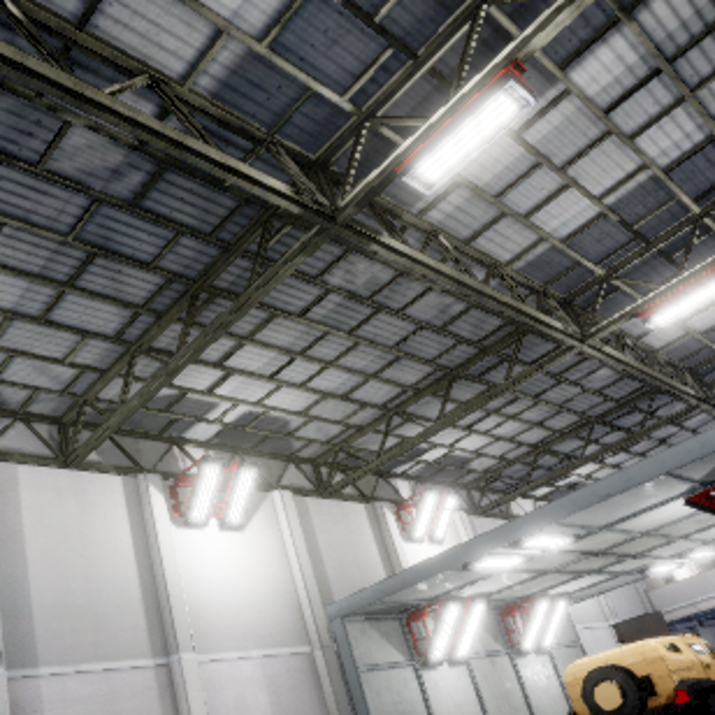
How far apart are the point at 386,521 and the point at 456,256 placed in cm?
984

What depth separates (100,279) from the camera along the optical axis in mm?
11564

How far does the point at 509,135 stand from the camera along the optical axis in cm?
1184

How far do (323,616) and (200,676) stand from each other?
3891 millimetres

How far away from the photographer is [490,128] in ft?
30.9

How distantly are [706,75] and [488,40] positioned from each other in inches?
153

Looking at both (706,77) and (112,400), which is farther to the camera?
(112,400)

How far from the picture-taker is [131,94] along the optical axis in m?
9.10

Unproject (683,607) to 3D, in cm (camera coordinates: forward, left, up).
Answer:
(3069, -1280, -1016)

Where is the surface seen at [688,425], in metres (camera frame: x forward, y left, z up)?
(27.01, -11.01, -2.56)

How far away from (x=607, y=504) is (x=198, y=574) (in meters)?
8.03

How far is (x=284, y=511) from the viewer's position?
17771 millimetres

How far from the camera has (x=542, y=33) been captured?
29.4 feet

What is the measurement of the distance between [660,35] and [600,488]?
20.8 feet

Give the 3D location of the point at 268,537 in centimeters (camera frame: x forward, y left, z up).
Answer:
(1716, 217, -433)

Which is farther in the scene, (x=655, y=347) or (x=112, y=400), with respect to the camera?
(x=655, y=347)

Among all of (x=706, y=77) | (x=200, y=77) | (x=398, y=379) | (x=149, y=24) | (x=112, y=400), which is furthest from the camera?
(x=398, y=379)

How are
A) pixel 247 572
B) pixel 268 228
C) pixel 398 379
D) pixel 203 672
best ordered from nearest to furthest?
pixel 268 228
pixel 203 672
pixel 247 572
pixel 398 379

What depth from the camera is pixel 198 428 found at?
16693 millimetres

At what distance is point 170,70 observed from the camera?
905 cm

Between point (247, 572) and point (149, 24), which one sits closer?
point (149, 24)

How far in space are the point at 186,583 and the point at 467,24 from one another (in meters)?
10.9

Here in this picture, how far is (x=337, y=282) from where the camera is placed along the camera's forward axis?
13.6 m
